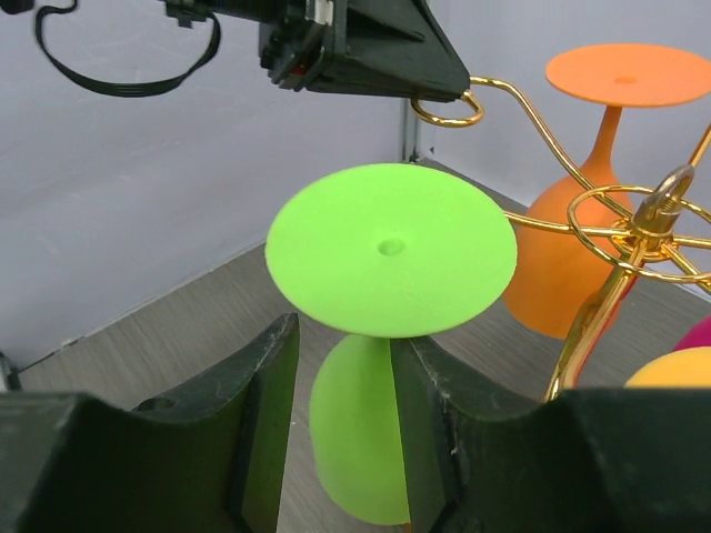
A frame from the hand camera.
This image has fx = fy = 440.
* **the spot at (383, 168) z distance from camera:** 15.8 centimetres
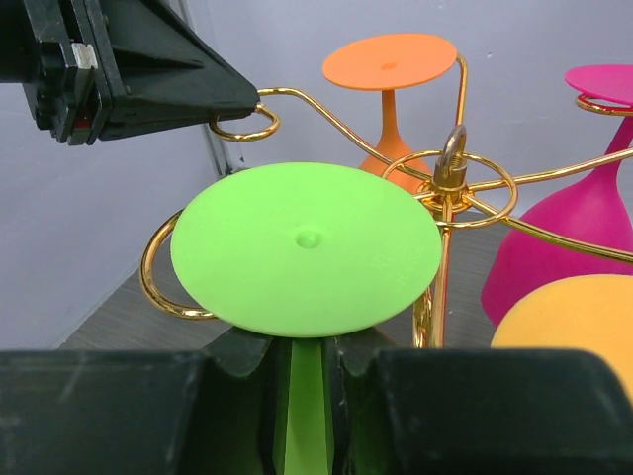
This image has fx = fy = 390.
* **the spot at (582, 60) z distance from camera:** 46.7 centimetres
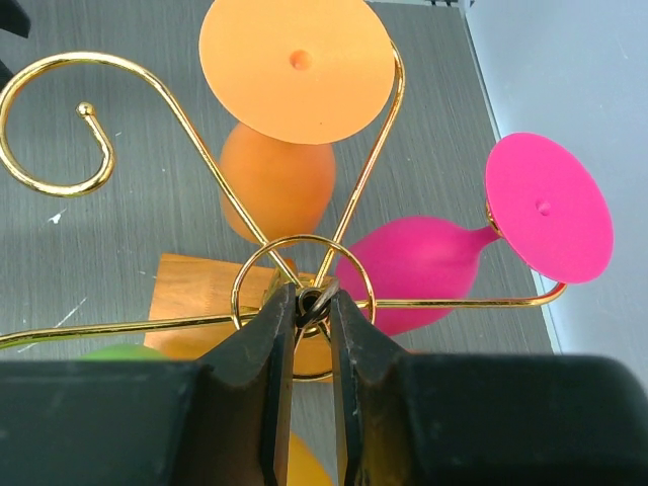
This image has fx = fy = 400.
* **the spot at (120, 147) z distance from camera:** 47.6 centimetres
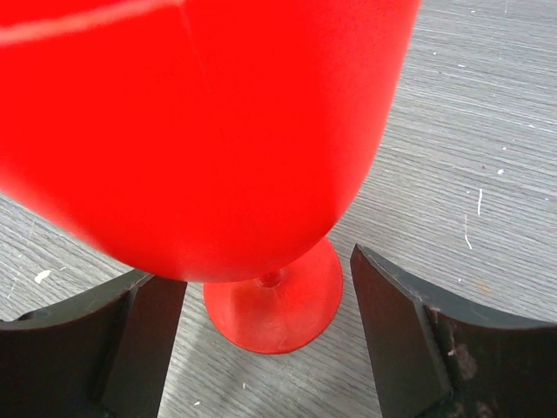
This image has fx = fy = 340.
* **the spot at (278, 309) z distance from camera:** 17.2 centimetres
